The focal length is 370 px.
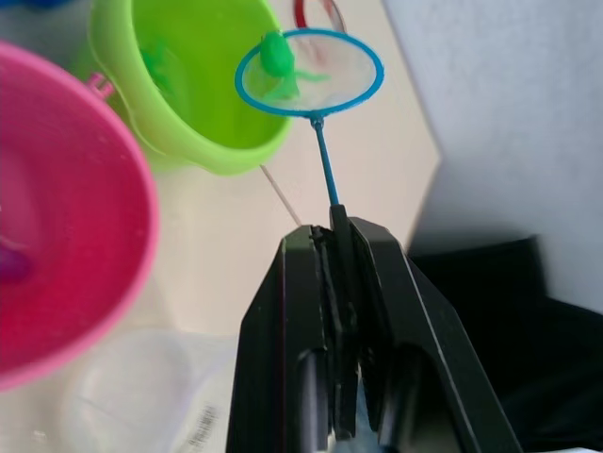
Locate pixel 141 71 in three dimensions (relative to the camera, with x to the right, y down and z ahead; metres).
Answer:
(-0.072, -0.068, 0.164)

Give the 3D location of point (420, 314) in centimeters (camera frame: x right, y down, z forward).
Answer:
(2.0, 1.5, 6.0)

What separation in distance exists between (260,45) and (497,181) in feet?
2.369

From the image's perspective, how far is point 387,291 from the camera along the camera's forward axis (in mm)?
63

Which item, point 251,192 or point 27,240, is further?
point 251,192

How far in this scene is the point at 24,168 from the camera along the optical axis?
180 millimetres

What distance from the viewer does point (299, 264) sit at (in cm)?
6.9

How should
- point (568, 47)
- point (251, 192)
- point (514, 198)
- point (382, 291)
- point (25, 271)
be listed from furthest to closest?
1. point (514, 198)
2. point (568, 47)
3. point (251, 192)
4. point (25, 271)
5. point (382, 291)

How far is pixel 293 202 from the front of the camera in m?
0.370

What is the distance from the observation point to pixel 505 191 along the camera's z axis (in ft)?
2.582

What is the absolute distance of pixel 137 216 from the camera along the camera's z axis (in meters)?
0.167

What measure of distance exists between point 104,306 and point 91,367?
0.094 m

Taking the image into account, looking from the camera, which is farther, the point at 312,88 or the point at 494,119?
the point at 494,119

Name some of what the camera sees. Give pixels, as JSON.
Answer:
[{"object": "green bucket", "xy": [193, 76]}, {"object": "net", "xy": [311, 75]}]

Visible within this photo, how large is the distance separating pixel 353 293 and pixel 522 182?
82.7 cm

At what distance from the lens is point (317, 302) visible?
0.204ft

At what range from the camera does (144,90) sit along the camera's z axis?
0.166 metres

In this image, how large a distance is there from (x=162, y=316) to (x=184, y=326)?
18mm
